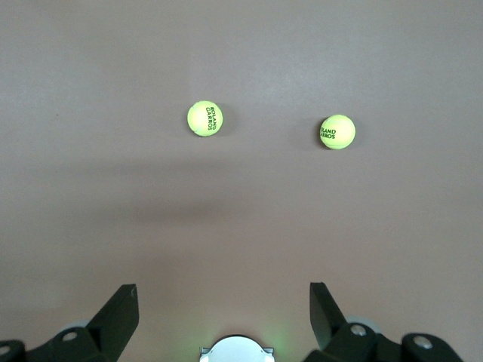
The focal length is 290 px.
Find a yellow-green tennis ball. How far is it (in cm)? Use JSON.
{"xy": [205, 117], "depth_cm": 55.8}
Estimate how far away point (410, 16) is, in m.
0.563
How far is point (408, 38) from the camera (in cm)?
57.3
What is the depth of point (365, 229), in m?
0.664
